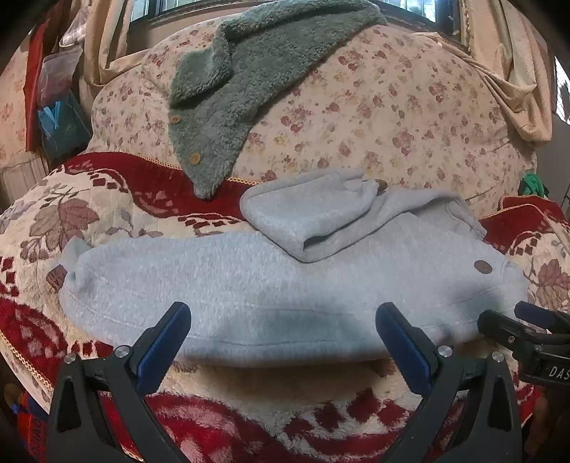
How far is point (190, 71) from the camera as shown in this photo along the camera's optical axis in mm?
353

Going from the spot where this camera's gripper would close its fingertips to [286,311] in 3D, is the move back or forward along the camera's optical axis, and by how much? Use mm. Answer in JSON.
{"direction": "forward", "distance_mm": 77}

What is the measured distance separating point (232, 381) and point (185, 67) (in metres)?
0.578

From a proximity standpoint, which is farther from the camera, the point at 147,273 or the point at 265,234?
the point at 265,234

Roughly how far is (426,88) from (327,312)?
1.951 ft

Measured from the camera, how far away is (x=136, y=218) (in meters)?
0.363

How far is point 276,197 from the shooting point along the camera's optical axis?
0.366m

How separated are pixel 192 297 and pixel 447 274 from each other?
332mm

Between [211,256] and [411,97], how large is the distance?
1.869 ft

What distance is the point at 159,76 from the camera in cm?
40.2

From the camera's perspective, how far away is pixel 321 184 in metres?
0.388

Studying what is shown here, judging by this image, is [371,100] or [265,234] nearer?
[265,234]

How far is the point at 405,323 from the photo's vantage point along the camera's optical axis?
8.5 centimetres

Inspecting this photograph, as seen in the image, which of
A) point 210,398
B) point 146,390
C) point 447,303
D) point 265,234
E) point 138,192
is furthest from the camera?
point 138,192

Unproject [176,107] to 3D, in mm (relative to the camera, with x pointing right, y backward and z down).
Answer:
(-259, -415, -323)

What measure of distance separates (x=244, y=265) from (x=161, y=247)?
122 millimetres

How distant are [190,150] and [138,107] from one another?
0.864 ft

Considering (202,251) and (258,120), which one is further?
(258,120)

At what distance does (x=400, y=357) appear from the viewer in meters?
0.076

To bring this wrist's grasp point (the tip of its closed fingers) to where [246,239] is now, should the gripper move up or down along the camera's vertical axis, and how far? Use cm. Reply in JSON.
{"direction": "up", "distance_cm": 3.5}

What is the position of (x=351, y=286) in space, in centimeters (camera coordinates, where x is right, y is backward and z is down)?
(7.9, -24.4, 5.4)

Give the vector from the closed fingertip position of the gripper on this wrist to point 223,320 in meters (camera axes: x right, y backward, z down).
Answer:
(-0.056, -0.062, 0.042)

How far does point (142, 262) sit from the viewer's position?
9.52 inches

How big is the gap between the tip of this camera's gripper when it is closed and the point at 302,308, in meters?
0.089

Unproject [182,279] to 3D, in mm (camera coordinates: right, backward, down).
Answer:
(-117, -234, 45)

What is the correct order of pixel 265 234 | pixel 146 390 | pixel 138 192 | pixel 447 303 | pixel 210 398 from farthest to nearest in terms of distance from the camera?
pixel 138 192, pixel 265 234, pixel 447 303, pixel 210 398, pixel 146 390

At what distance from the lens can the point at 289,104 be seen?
42.8cm
